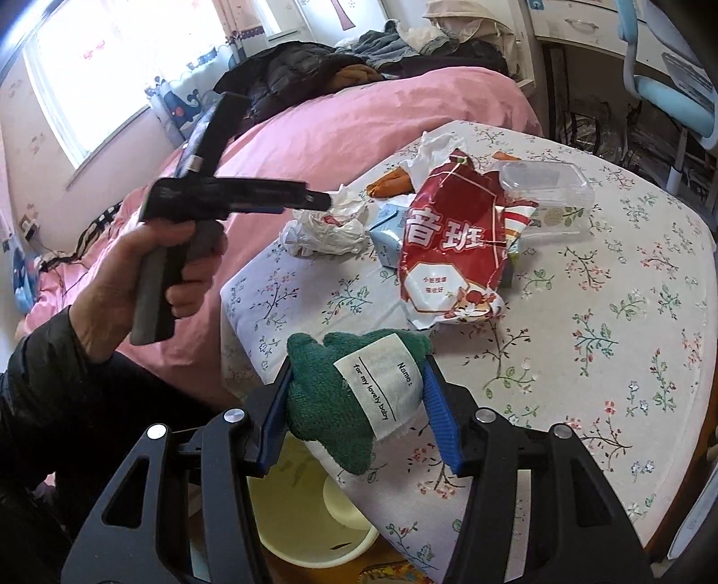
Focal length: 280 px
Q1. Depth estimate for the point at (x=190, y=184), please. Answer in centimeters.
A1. 15 centimeters

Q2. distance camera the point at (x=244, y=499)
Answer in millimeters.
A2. 48 millimeters

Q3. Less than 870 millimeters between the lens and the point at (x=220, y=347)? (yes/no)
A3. Yes

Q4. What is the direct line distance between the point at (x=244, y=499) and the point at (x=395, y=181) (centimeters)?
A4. 33 centimeters

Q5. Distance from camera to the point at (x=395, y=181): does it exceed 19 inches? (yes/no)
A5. No

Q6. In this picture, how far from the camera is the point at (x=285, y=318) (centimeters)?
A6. 25 centimeters

